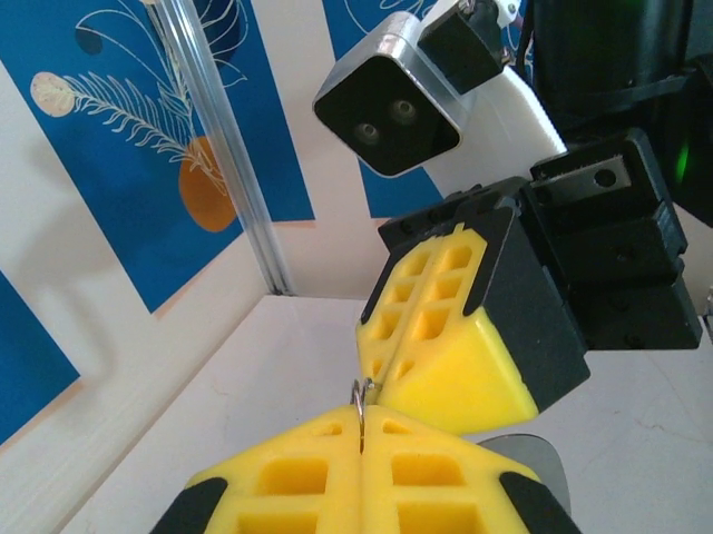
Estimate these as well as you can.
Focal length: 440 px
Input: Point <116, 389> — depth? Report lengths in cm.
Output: 59.6
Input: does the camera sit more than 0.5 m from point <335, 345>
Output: Yes
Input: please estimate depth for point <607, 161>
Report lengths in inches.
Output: 5.1
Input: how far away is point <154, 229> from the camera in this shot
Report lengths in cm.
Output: 65.2
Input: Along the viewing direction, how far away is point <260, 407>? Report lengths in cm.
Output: 61.2
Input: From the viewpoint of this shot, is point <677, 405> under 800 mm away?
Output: Yes
